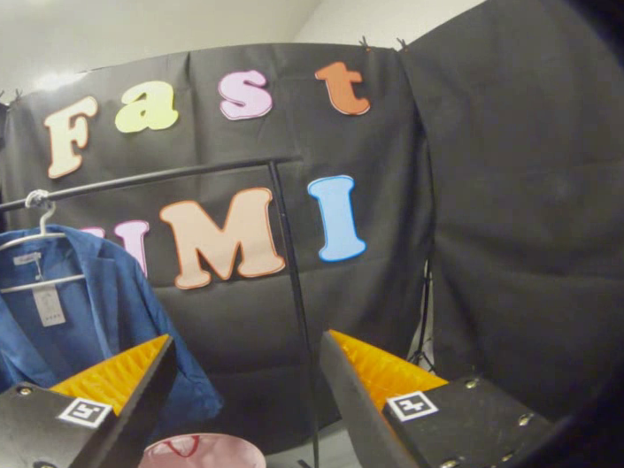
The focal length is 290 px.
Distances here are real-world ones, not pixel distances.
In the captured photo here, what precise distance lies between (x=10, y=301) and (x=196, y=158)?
0.739 metres

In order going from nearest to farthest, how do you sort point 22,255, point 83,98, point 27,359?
point 27,359 < point 22,255 < point 83,98

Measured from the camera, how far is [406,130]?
3.253ft

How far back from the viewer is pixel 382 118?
98.7cm

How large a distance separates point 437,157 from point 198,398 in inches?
45.64

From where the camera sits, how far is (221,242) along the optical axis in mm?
843

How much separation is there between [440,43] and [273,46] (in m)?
0.681

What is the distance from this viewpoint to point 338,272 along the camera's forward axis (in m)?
0.930

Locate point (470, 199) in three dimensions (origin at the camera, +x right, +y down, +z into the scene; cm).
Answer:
(56.0, -12.3, 86.6)

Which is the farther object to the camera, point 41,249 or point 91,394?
point 41,249

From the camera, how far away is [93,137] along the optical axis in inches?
29.71

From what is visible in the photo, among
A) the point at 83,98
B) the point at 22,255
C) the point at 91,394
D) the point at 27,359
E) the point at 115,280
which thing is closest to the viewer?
the point at 91,394

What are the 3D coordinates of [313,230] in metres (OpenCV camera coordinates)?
(0.007, -0.013, 0.916)

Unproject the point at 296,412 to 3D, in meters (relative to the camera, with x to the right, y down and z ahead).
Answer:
(-0.011, 0.796, 0.909)

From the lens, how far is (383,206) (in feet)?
3.179

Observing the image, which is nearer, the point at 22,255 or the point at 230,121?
the point at 22,255

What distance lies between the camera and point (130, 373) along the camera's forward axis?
0.087 meters

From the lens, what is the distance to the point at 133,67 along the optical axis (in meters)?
0.784

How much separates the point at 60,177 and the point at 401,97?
1.402 m

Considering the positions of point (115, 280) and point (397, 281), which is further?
point (397, 281)

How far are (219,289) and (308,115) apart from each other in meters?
0.744

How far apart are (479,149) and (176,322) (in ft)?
3.875

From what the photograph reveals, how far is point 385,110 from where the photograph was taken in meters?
0.993
